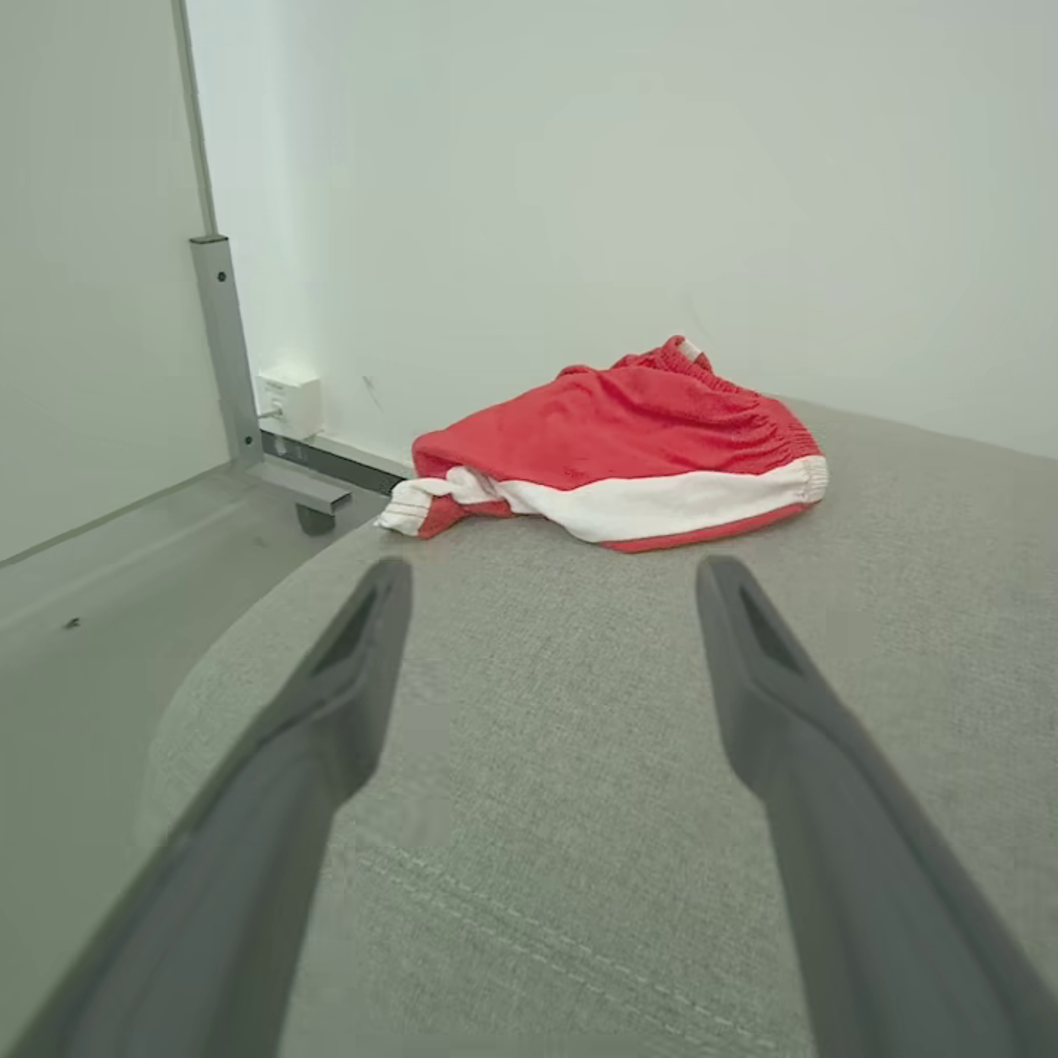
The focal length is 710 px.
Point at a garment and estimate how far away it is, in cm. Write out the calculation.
Location: (617, 443)
Edges: (384, 528), (791, 411)
Size in the image = √((791 - 384)² + (528 - 411)²) = 423 px
Actual size ≈ 22.9 cm
Distance from the camera = focal length × actual size / size in the image = 710 × 22.9 / 423 = 38.4 cm
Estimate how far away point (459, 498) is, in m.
0.379
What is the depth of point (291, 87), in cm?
84.8
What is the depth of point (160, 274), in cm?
80.7
